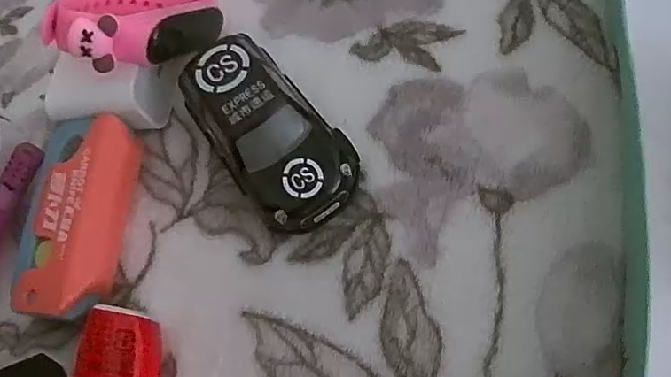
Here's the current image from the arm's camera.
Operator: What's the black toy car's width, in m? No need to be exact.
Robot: I'd estimate 0.03 meters.
